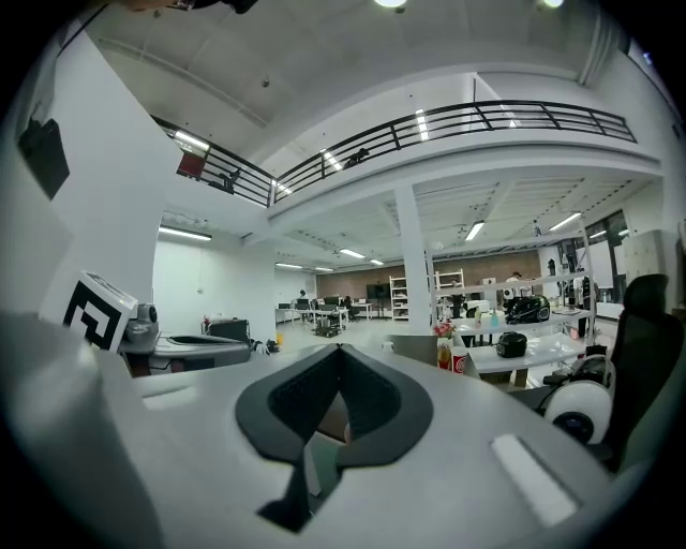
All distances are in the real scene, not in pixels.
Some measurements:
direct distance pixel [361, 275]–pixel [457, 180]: 564 centimeters
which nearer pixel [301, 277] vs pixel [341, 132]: Pixel [341, 132]
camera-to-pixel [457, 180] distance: 142 centimeters
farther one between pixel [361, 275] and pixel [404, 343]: Pixel [361, 275]
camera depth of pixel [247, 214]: 250 centimeters
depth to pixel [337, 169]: 245 centimeters
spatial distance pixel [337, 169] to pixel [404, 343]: 267 centimeters
